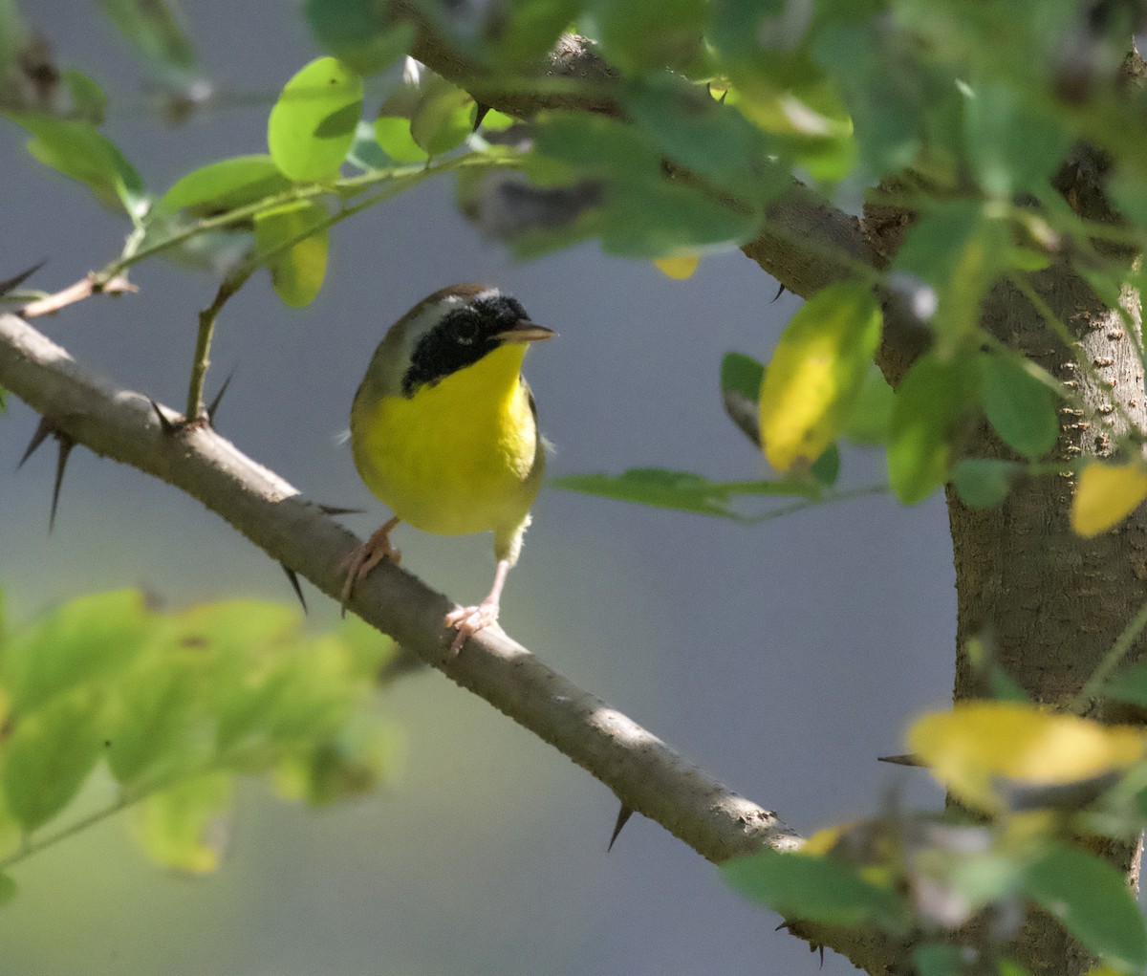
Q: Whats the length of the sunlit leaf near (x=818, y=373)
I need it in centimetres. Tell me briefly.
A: Approximately 4.0 cm.
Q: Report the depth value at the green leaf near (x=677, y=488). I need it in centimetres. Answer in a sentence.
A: The camera is 41.5 cm from the green leaf near (x=677, y=488).
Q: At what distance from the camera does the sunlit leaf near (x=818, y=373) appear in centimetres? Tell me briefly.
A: 39.0 cm, roughly.
